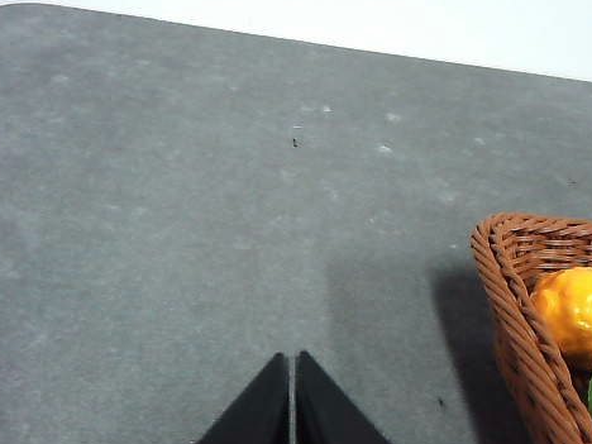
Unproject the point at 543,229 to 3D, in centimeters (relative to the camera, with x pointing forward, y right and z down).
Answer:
(29.9, 12.9, 0.4)

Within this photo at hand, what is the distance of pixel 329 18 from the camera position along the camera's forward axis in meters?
0.713

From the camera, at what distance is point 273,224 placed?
0.382m

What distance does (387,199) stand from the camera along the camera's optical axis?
43.1 centimetres

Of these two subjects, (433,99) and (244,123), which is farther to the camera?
(433,99)

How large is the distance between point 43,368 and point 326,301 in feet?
0.485

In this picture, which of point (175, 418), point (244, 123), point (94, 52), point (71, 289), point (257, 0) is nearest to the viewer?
point (175, 418)

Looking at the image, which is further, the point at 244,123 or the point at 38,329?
the point at 244,123

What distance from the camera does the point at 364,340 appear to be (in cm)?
30.3

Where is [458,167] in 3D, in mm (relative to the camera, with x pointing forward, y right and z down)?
(491, 139, -47)

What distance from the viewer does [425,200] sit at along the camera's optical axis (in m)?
0.437

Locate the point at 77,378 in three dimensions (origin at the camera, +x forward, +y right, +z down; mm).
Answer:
(259, -98, 70)

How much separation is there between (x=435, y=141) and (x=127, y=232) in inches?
11.98

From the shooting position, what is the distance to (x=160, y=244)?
1.137 feet

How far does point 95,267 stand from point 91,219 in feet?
0.156

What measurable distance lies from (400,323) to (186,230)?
144mm

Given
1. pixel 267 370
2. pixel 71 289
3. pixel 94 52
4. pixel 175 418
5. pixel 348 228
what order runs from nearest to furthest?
pixel 267 370 < pixel 175 418 < pixel 71 289 < pixel 348 228 < pixel 94 52

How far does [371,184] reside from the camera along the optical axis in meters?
0.446

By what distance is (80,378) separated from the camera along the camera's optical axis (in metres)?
0.259

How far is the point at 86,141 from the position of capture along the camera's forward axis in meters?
0.439

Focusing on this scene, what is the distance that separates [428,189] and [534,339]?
0.244 metres

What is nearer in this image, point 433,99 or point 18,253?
point 18,253

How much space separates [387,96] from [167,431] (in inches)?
17.87
